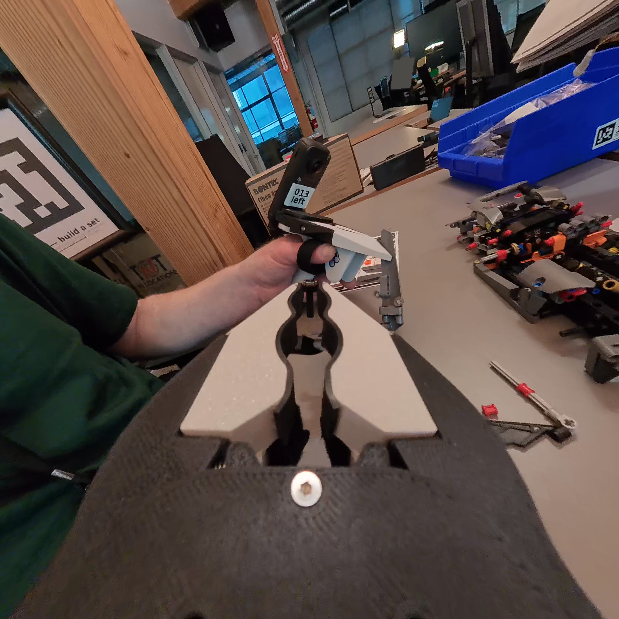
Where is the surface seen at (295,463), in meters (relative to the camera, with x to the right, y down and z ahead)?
(-0.012, 0.127, 0.213)

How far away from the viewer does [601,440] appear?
15.3cm

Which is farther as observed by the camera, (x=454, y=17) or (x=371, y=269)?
(x=454, y=17)

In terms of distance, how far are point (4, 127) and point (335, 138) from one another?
67.7cm

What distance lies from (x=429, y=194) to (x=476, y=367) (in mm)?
447

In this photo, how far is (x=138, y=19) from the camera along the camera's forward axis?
2.929m

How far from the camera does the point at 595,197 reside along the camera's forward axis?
32.4 cm

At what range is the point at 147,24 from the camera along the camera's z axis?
3057 mm

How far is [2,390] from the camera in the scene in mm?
217

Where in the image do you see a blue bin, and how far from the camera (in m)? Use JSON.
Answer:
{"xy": [535, 140], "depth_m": 0.366}

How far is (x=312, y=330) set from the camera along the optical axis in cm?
34.2

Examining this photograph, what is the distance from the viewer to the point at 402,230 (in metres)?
0.463

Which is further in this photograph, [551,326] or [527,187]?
[527,187]

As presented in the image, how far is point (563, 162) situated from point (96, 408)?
701mm

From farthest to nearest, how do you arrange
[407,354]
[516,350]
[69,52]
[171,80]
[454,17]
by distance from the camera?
1. [454,17]
2. [171,80]
3. [69,52]
4. [516,350]
5. [407,354]

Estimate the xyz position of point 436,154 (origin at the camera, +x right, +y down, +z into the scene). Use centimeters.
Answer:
(32.3, -39.5, 66.0)

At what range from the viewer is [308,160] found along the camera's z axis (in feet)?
1.004

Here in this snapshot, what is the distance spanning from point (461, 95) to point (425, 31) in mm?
2729
